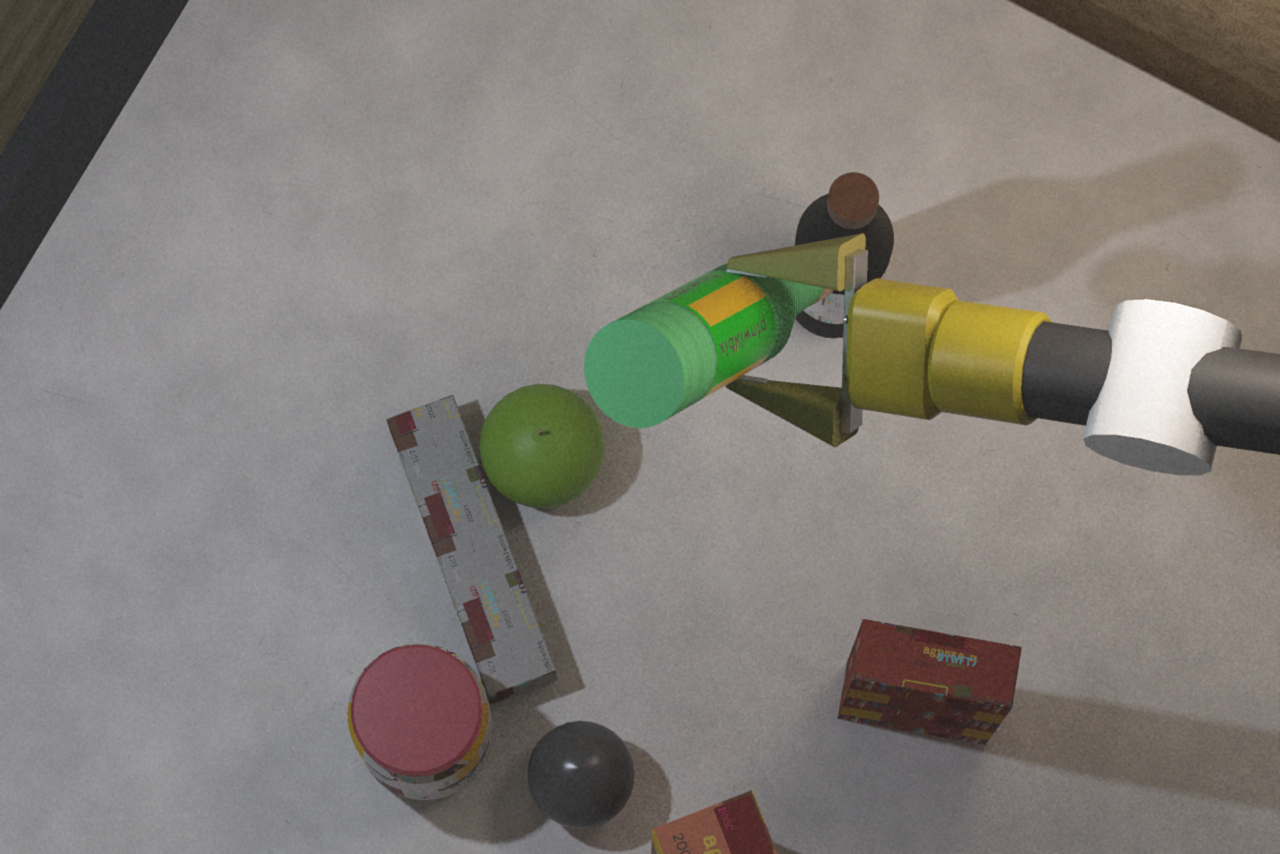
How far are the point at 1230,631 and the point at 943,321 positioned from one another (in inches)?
17.99

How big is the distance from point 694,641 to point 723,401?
157 millimetres

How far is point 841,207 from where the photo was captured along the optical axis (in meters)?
2.192

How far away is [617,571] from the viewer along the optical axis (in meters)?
2.380

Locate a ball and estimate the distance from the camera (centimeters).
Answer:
(581,774), 228.6 centimeters

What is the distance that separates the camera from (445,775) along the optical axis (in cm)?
226.0

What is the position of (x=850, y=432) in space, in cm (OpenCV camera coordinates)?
(11.6, 0.3, 206.9)

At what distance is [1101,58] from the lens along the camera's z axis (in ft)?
8.046

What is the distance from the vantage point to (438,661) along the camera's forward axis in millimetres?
2255

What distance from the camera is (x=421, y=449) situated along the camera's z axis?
235.8 cm

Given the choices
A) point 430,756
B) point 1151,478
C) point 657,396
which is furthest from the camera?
point 1151,478

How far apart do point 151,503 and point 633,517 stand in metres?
0.308

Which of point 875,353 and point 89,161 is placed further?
point 89,161

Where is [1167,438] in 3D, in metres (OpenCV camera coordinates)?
(0.274, 0.006, 1.944)

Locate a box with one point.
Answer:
(472, 549)

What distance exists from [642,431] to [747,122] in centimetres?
21.8

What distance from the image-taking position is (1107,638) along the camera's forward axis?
237.2cm

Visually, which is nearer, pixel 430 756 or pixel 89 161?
pixel 430 756

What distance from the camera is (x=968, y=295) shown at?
2419 millimetres
